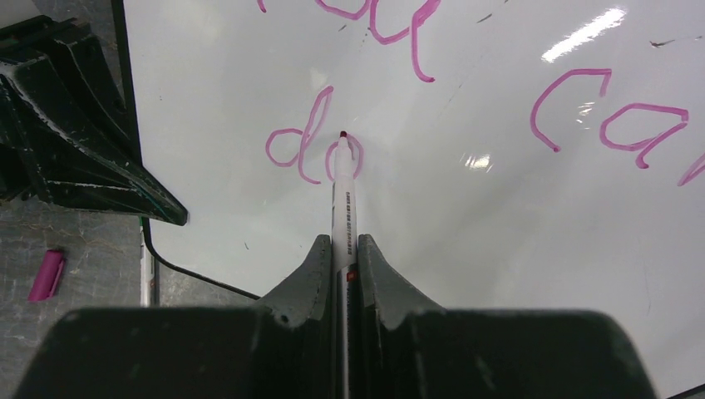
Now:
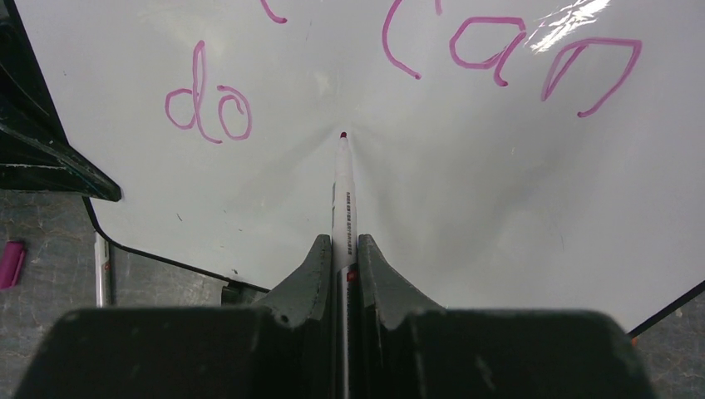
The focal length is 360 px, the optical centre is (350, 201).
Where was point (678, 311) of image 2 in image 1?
out of view
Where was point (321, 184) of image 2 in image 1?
[416, 234]
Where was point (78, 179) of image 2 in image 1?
[147, 201]
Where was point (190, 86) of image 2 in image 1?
[302, 128]
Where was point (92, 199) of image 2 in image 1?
[153, 220]
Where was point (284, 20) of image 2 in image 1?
[431, 79]
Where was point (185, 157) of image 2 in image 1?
[273, 192]
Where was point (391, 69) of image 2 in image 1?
[531, 139]
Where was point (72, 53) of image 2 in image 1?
[176, 80]
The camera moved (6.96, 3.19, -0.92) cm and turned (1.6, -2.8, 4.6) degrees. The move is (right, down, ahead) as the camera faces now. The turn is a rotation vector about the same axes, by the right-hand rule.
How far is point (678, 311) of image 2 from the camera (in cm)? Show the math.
Same point in image 1: out of view, so can't triangulate
Depth ~ 34.4 cm
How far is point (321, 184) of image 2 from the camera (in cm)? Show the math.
Same point in image 1: (416, 234)
Lens distortion: small
Corrected for the turn = (416, 234) rotated by (-1.6, 2.8, -4.6) degrees = (437, 238)
Parallax in x = 437 - 321 = 116 px
Pixels from centre = 437 - 350 = 87 px
Depth = (focal length * move right - pixels from centre * move ahead) / parallax = (360 * 6.96 - 87 * (-0.92)) / 116 = (2505.6 - (-80.04)) / 116 = 2585.64 / 116 = 22.3 cm
